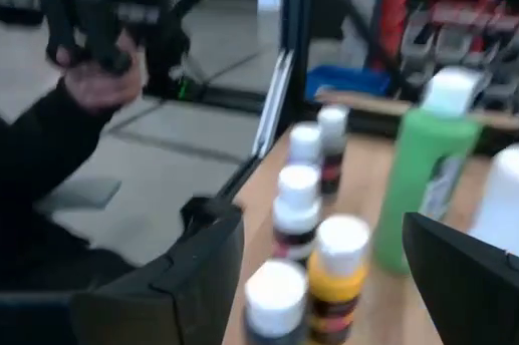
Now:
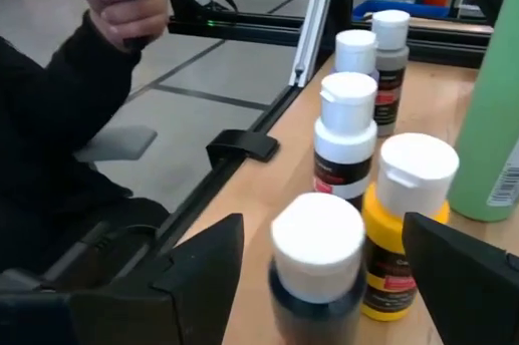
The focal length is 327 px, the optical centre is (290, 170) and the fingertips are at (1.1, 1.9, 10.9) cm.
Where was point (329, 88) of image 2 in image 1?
[285, 179]
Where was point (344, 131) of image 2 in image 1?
[295, 210]
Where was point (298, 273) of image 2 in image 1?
[263, 315]
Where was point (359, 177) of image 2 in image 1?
[308, 239]
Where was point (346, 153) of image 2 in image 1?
[296, 226]
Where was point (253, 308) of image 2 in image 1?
out of view
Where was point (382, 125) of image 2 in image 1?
[329, 194]
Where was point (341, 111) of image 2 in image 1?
[293, 195]
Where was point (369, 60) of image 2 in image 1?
[316, 150]
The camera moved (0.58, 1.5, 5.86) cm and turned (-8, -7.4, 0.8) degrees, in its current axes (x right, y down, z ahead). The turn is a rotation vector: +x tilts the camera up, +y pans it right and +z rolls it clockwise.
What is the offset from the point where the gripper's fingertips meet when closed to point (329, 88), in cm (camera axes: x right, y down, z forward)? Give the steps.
Match in image 1: (285, 179)
Lens distortion: small
Corrected for the turn = (285, 179) rotated by (8, 7.4, -0.8) degrees = (327, 133)
Disparity in y = 133 - 88 = 45 px
Pixels from centre = 133 - 170 = -37 px
Depth = (focal length * move down - pixels from centre * move ahead) / disparity = (327 * 1.5 - (-37) * 5.86) / 45 = (490.5 - (-216.82)) / 45 = 707.32 / 45 = 15.7 cm
Right of the camera = (x - centre x) * depth / focal length = (329 - 290) * 15.7 / 327 = 1.9 cm
Down from the camera = (y - centre y) * depth / focal length = (88 - 170) * 15.7 / 327 = -3.9 cm
From the fingertips = (right, down, depth) - fingertips = (1.9, -3.9, 15.7) - (1.1, 1.9, 10.9) = (0.8, -5.8, 4.8) cm
Between the fingers? no
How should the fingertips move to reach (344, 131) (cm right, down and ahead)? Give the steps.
Match in image 1: (295, 210)
Lens distortion: small
Corrected for the turn = (295, 210) rotated by (8, 7.4, -0.8) degrees = (338, 164)
Disparity in y = 164 - 131 = 33 px
Pixels from centre = 164 - 170 = -6 px
Depth = (focal length * move down - pixels from centre * move ahead) / disparity = (327 * 1.5 - (-6) * 5.86) / 33 = (490.5 - (-35.16)) / 33 = 525.66 / 33 = 15.9 cm
Right of the camera = (x - centre x) * depth / focal length = (344 - 290) * 15.9 / 327 = 2.6 cm
Down from the camera = (y - centre y) * depth / focal length = (131 - 170) * 15.9 / 327 = -1.9 cm
From the fingertips = (right, down, depth) - fingertips = (2.6, -1.9, 15.9) - (1.1, 1.9, 10.9) = (1.5, -3.8, 5.0) cm
Between the fingers? no
